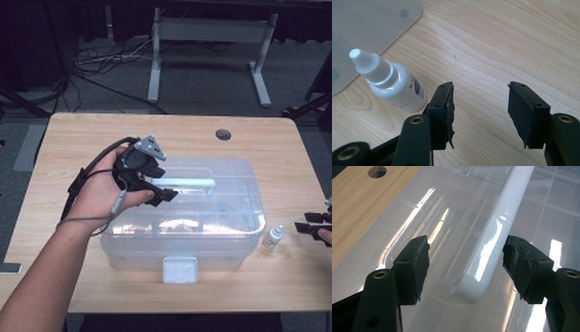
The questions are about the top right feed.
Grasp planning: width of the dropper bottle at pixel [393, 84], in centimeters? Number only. 2.8
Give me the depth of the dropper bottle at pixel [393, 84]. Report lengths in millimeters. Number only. 109
